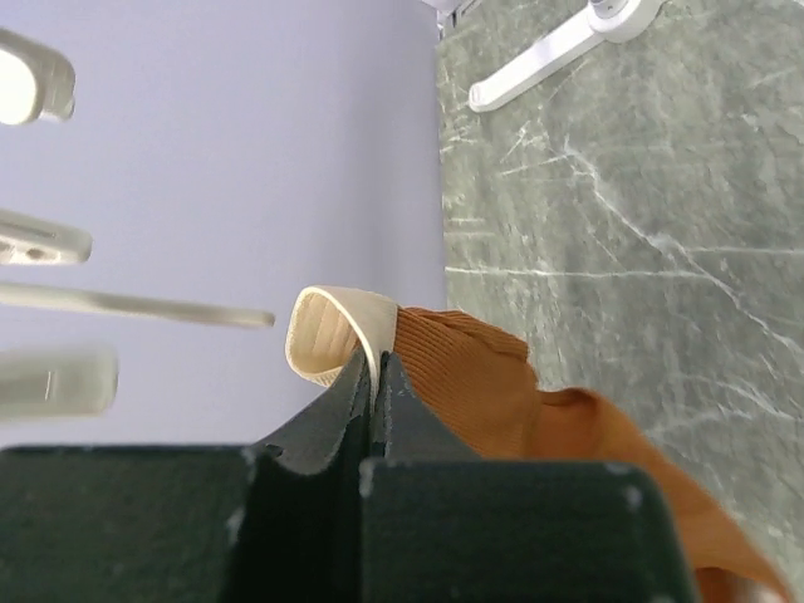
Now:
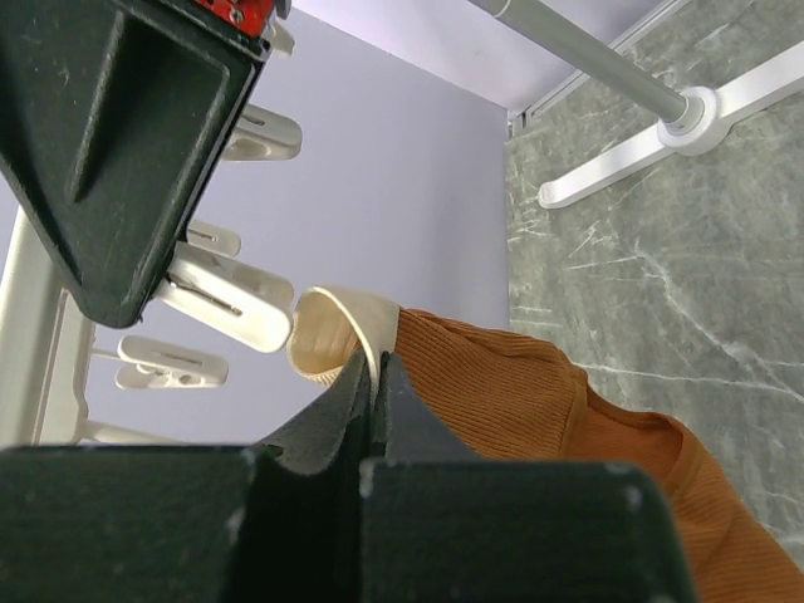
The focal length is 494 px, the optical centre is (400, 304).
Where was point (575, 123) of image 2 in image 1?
[506, 18]
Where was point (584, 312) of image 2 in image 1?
[516, 217]
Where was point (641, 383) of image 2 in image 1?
[570, 283]
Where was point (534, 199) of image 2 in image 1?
[465, 104]
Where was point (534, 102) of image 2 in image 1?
[463, 1]
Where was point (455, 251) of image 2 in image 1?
[384, 163]
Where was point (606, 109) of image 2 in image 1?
[535, 0]
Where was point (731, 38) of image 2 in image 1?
out of view
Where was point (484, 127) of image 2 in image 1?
[412, 28]
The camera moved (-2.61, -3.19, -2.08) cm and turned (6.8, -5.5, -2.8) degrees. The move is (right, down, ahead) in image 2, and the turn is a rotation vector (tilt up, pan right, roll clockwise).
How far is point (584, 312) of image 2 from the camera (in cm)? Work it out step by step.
In image 1: (516, 217)
Lens distortion: small
With the camera's turn undone = (516, 217) rotated by (-6.8, 5.5, 2.8) degrees = (568, 282)
Shift in y = 282 - 312 = -30 px
Pixels from centre = 282 - 304 = -22 px
Depth = (focal length · move down - pixels from centre · move ahead) / shift = (494 · (-3.19) - (-22) · (-2.08)) / (-30) = (-1575.86 - 45.76) / (-30) = -1621.62 / (-30) = 54.1 cm
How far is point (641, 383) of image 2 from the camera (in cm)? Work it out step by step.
In image 1: (570, 283)
Lens distortion: small
With the camera's turn undone = (570, 283) rotated by (-6.8, 5.5, 2.8) degrees = (625, 352)
Shift in y = 352 - 383 = -31 px
Pixels from centre = 352 - 304 = 48 px
Depth = (focal length · move down - pixels from centre · move ahead) / shift = (494 · (-3.19) - 48 · (-2.08)) / (-31) = (-1575.86 - (-99.84)) / (-31) = -1476.02 / (-31) = 47.6 cm
